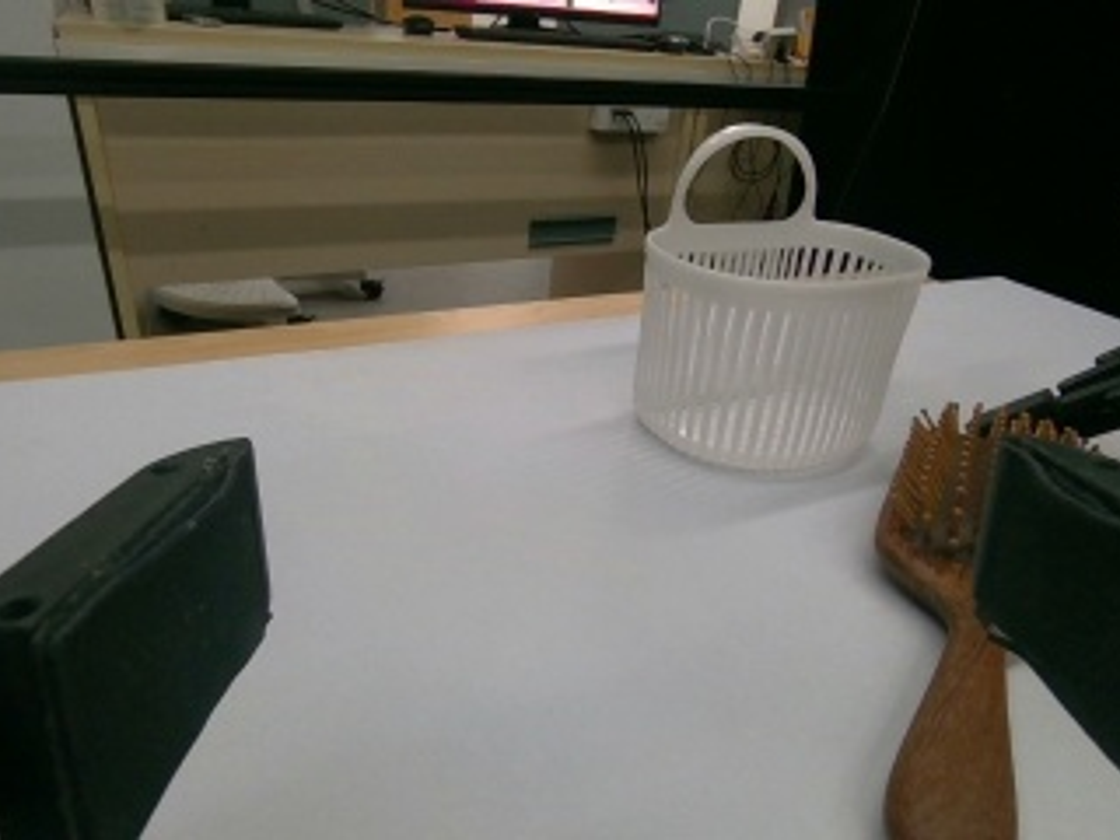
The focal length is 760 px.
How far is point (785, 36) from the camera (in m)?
1.678
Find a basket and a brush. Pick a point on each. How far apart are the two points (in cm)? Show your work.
Basket: at (778, 341), depth ≈ 31.5 cm
Brush: at (939, 579), depth ≈ 27.5 cm
Difference in the image plane ≈ 10.2 cm
Depth difference = 31.5 - 27.5 = 4.0 cm
Straight-line distance = √(difference in the image plane² + depth difference²) = √(10.2² + 4.0²) = 11.0 cm
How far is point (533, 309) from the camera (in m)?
0.581
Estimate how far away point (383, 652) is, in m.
0.241
